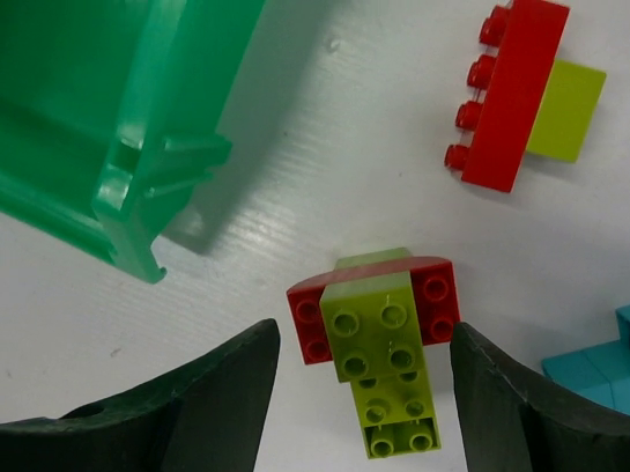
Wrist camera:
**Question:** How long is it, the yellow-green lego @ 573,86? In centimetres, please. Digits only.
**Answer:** 3.1

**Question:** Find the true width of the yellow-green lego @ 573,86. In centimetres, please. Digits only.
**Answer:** 1.8

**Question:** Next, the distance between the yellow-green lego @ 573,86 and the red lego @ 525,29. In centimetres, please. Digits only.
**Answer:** 2.6

